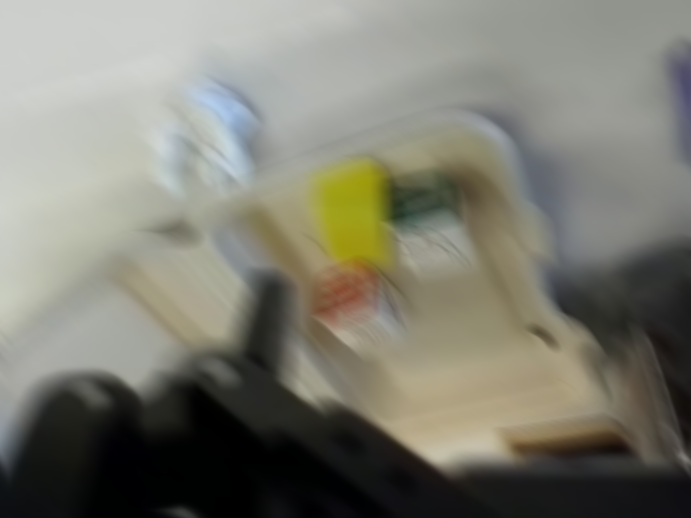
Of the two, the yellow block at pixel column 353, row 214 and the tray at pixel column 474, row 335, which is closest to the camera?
the yellow block

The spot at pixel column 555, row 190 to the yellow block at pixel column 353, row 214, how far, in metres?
~0.099 metres

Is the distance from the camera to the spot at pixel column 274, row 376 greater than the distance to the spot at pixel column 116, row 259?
no

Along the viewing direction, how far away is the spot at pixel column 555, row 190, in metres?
~0.344 metres

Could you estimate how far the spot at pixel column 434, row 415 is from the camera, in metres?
~0.454 metres

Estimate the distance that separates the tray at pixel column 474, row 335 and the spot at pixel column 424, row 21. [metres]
~0.202 metres

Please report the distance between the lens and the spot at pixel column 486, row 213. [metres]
~0.354 metres

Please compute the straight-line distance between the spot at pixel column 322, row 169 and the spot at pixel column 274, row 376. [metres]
~0.179 metres

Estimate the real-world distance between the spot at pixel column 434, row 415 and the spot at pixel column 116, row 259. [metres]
~0.228 metres

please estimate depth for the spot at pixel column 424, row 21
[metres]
~0.281 metres

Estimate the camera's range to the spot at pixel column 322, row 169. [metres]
~0.296 metres

